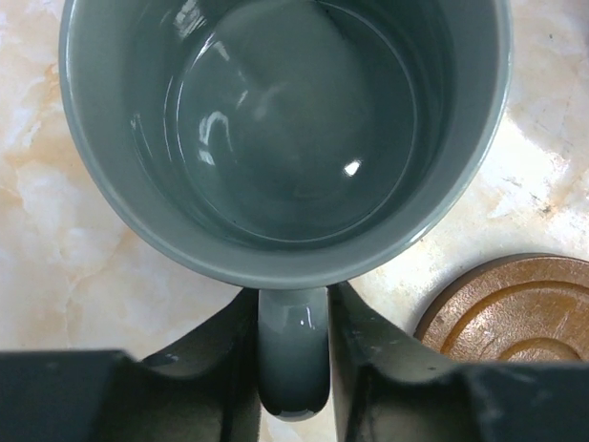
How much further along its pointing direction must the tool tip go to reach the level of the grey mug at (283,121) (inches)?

1.8 in more.

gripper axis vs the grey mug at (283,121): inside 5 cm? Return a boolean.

True

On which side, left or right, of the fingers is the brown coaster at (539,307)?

Going by the photo, right.

